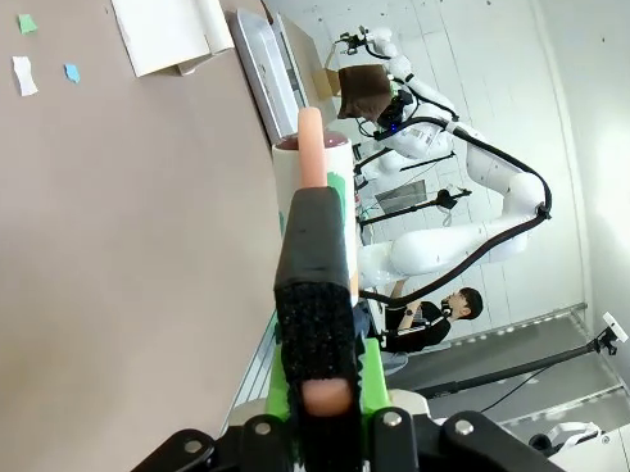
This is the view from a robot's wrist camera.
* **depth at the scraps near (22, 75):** 27.4 cm
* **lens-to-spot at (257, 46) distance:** 99.5 cm
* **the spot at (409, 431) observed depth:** 10.2 cm
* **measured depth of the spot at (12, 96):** 26.1 cm
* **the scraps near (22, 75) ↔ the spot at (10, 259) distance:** 13.7 cm
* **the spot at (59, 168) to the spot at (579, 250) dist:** 463.6 cm
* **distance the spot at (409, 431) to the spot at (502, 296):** 462.6 cm
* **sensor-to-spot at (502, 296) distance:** 431.2 cm
